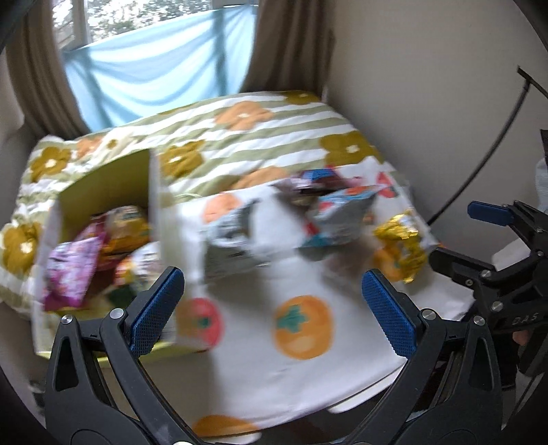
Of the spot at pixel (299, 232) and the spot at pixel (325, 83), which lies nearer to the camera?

The spot at pixel (299, 232)

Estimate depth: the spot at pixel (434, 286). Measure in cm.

Roughly 30.5 centimetres

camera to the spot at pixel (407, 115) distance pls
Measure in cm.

Roughly 68.8 centimetres

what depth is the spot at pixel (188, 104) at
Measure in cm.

Roughly 113.2 centimetres

